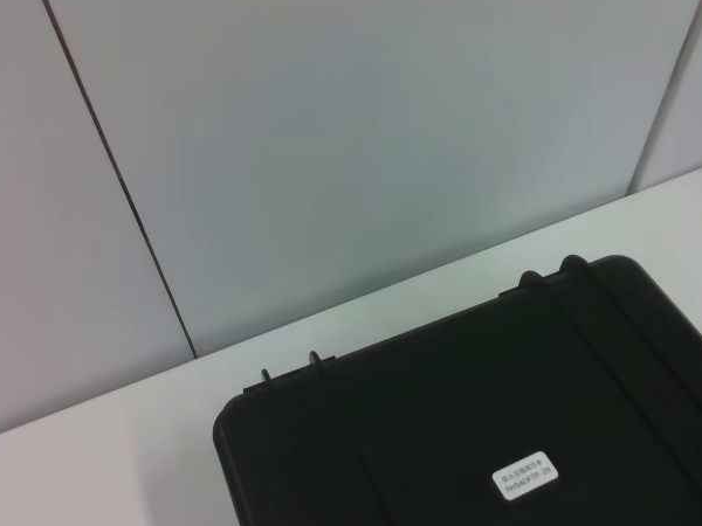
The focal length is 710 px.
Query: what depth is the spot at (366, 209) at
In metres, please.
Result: 0.482 metres
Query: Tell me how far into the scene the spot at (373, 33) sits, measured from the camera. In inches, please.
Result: 15.1 inches
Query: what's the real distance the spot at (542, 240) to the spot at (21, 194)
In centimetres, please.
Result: 37.9 centimetres
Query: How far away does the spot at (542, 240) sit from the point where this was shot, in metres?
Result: 0.570 metres
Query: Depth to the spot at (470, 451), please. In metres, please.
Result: 0.351 metres
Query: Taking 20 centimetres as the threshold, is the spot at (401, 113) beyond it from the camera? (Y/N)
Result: Y
